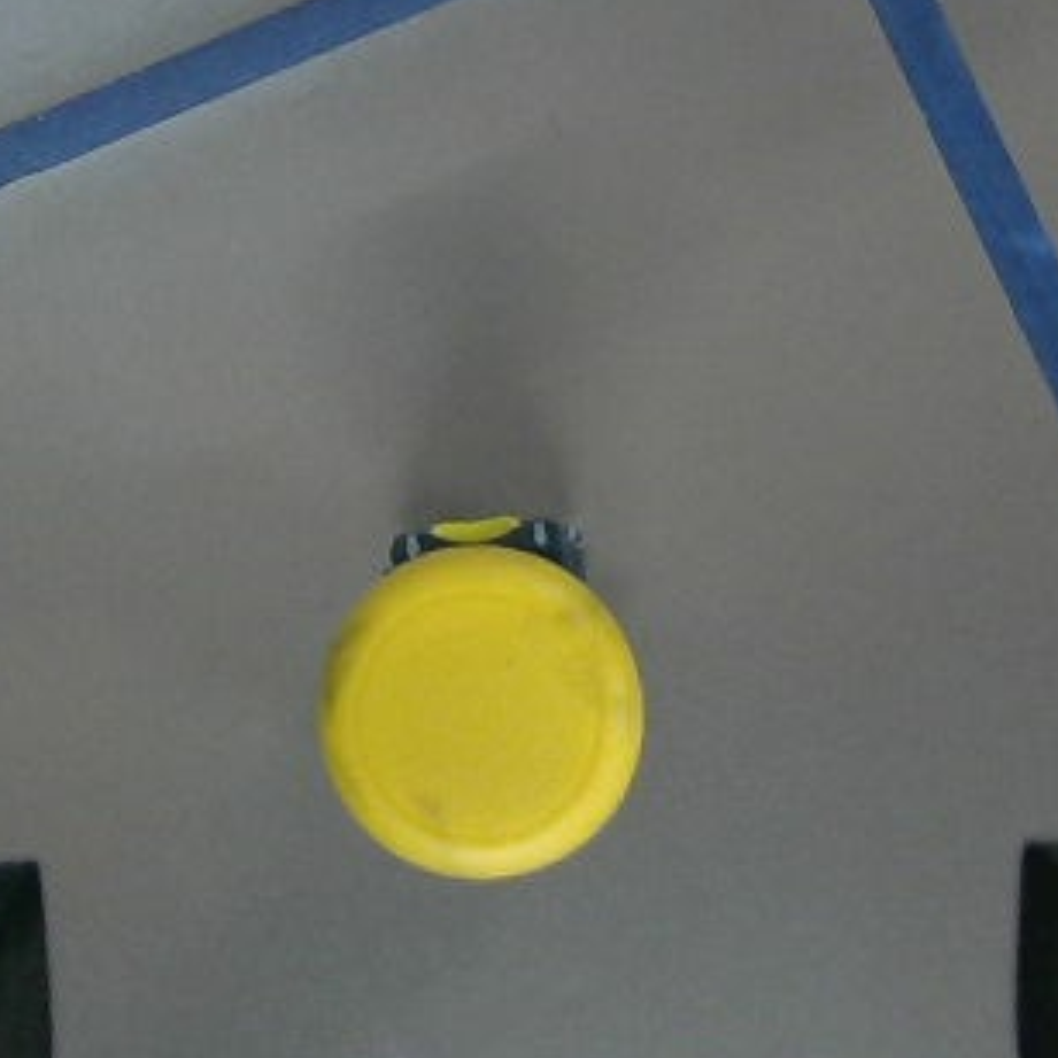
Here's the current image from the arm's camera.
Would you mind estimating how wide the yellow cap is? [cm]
Approximately 3.9 centimeters.
